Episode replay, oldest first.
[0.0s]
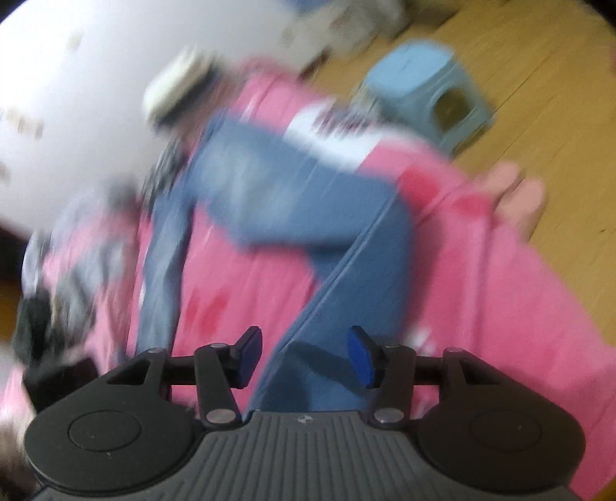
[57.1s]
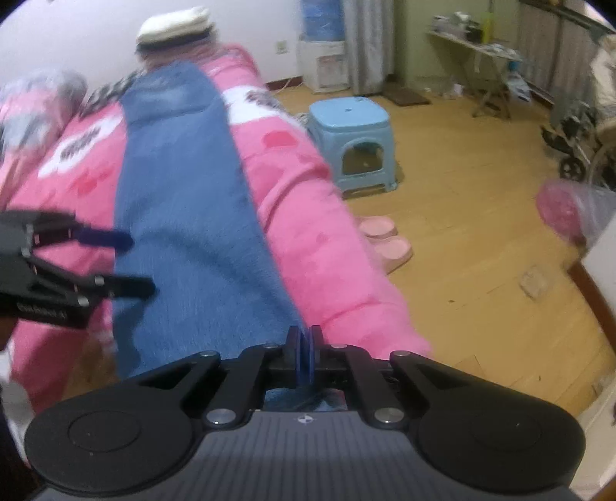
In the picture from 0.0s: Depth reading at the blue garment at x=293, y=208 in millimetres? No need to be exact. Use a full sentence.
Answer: The blue garment at x=293, y=208 has a depth from the camera of 299 millimetres.
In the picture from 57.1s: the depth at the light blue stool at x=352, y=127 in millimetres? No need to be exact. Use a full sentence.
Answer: The distance between the lens and the light blue stool at x=352, y=127 is 830 millimetres.
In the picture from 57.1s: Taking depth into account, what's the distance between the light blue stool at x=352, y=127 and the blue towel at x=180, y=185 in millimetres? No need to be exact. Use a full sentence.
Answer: The actual distance between the light blue stool at x=352, y=127 and the blue towel at x=180, y=185 is close to 697 millimetres.
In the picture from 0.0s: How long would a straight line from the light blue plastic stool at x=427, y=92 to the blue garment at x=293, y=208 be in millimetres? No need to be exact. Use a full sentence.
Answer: A string stretched from the light blue plastic stool at x=427, y=92 to the blue garment at x=293, y=208 would measure 559 millimetres.
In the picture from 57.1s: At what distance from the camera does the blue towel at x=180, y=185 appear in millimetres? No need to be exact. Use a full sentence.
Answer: As far as I can tell, the blue towel at x=180, y=185 is 294 millimetres from the camera.
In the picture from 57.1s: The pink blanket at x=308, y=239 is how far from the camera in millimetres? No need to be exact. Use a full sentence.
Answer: The z-distance from the camera to the pink blanket at x=308, y=239 is 253 millimetres.
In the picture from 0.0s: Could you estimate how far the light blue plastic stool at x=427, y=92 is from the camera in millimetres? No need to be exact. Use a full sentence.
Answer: The depth of the light blue plastic stool at x=427, y=92 is 576 millimetres.
